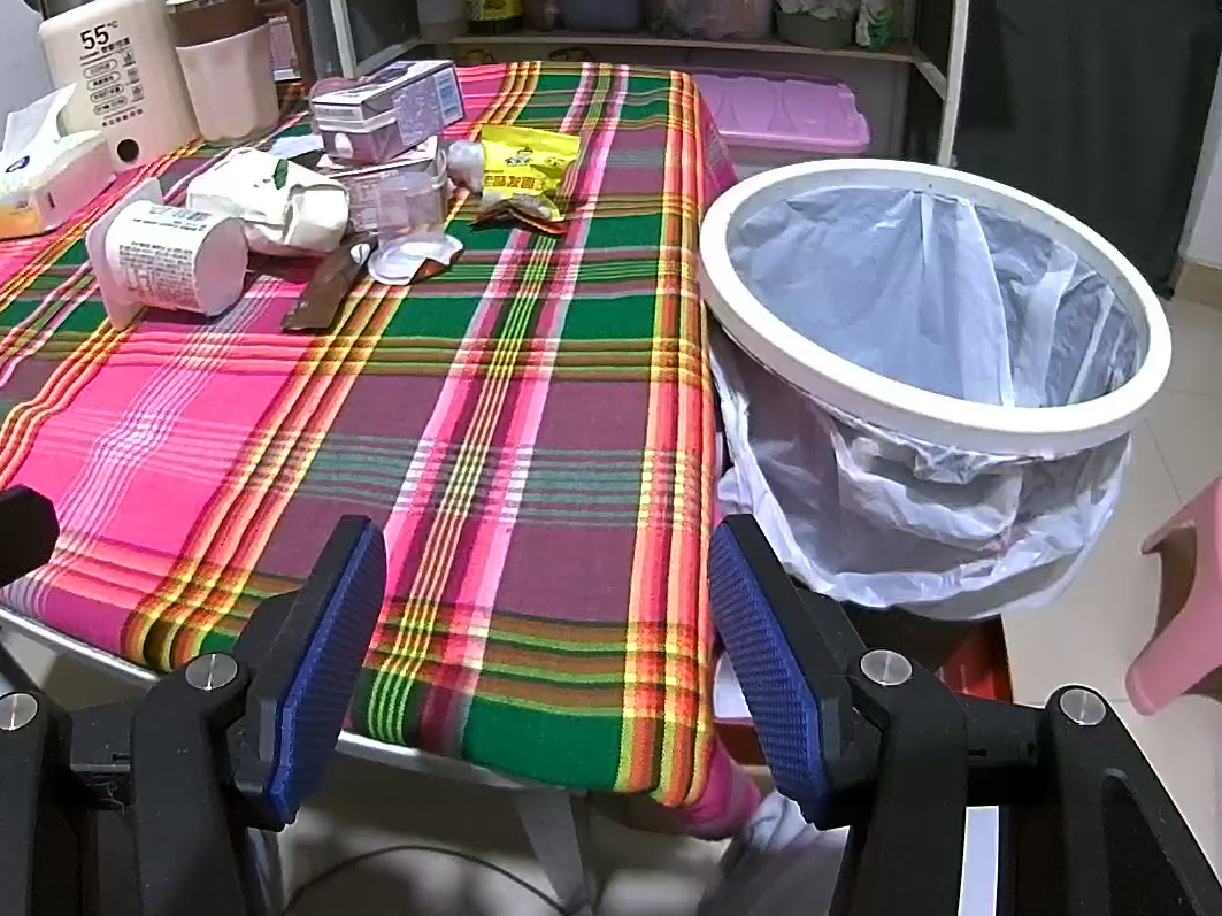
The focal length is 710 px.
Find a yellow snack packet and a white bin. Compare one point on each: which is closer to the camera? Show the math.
Yellow snack packet: pixel (523, 161), depth ≈ 34.5 cm
White bin: pixel (945, 363), depth ≈ 39.8 cm
Comparison: 34.5 < 39.8
Answer: yellow snack packet
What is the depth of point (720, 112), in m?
1.03
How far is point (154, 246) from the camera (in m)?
0.29
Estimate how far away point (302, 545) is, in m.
0.20
